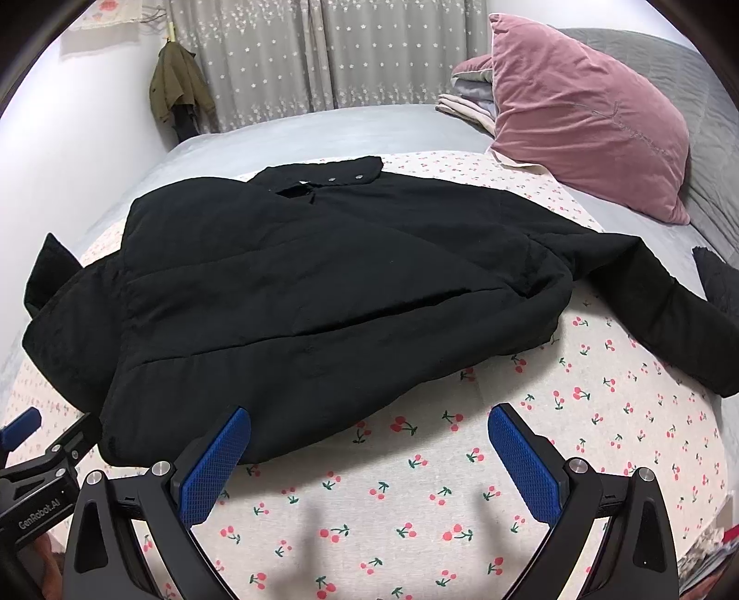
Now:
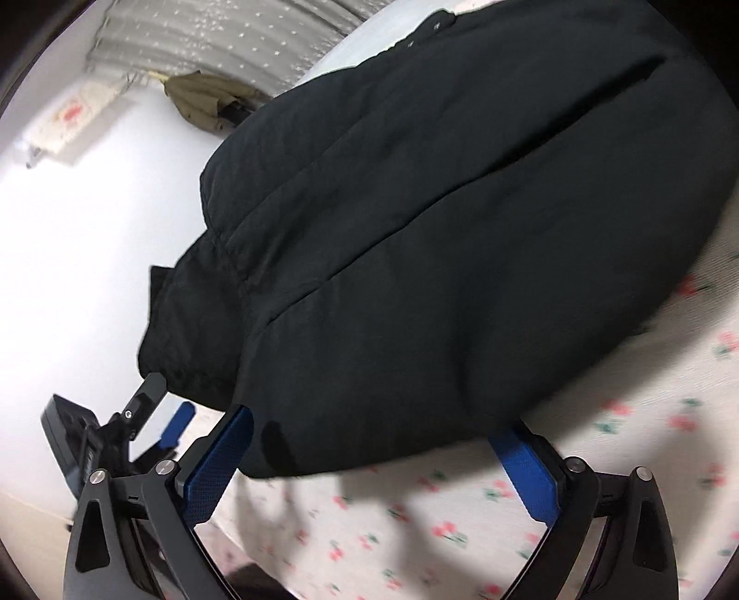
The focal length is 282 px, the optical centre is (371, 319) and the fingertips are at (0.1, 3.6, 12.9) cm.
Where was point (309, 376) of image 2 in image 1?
[164, 407]
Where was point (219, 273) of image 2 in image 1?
[113, 299]
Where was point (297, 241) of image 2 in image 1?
[177, 313]
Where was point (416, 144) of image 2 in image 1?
[273, 294]
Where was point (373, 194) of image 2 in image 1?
[235, 312]
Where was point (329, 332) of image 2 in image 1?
[183, 386]
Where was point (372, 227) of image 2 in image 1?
[225, 336]
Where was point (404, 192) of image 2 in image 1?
[252, 322]
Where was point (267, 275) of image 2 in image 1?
[149, 325]
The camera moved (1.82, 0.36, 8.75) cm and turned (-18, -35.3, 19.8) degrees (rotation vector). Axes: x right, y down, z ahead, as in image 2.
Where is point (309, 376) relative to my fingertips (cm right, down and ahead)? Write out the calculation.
In image 1: (164, 407)
Lens distortion: too large to triangulate
Depth ≈ 12.3 cm
Right of the camera = (x - centre x) * depth / focal length = (309 - 371) * 12.3 / 282 = -2.7 cm
Down from the camera = (y - centre y) * depth / focal length = (376 - 319) * 12.3 / 282 = 2.5 cm
From the fingertips = (right, down, depth) - fingertips = (-2.7, 2.5, 12.3) - (0.1, 3.6, 12.9) = (-2.8, -1.1, -0.6) cm
Would closing now pinch that exact spot? maybe
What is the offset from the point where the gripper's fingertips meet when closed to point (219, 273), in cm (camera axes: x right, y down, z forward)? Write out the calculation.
In image 1: (113, 299)
Lens distortion: too large to triangulate
Depth ≈ 19.2 cm
Right of the camera ≈ -11.7 cm
Down from the camera ≈ -3.5 cm
From the fingertips = (right, down, depth) - fingertips = (-11.7, -3.5, 19.2) - (0.1, 3.6, 12.9) = (-11.8, -7.1, 6.3) cm
Would closing now pinch that exact spot? no
